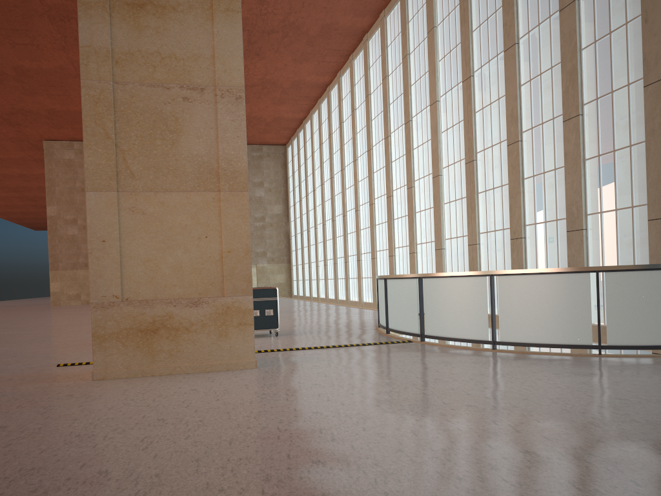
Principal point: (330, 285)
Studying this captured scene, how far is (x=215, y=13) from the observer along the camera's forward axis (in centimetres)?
1119

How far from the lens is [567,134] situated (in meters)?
18.1

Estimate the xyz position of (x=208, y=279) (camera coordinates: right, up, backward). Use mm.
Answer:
(-2384, 120, -11193)

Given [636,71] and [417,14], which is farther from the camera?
[417,14]

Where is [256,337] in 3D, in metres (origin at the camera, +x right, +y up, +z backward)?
(-2.29, -1.61, -17.72)

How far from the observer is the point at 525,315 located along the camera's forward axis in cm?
1210

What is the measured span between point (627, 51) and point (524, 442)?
1412 centimetres

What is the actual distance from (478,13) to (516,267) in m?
10.7

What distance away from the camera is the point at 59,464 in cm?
562

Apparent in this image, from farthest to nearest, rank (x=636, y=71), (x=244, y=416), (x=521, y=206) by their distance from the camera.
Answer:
(x=521, y=206), (x=636, y=71), (x=244, y=416)

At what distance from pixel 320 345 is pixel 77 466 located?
968 centimetres

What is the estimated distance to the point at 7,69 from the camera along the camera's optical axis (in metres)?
40.2

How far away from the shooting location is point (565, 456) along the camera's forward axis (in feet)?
17.4

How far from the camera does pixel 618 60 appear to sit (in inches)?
632

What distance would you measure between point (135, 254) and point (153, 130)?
241 cm

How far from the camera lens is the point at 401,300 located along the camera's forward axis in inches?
619

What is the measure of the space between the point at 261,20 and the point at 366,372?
98.2ft

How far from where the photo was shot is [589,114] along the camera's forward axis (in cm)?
1724

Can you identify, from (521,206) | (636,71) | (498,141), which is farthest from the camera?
(498,141)

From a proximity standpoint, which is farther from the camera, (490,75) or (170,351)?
(490,75)

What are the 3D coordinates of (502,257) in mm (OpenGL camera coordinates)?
(6711, 1096, -22283)

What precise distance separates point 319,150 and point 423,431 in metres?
46.6
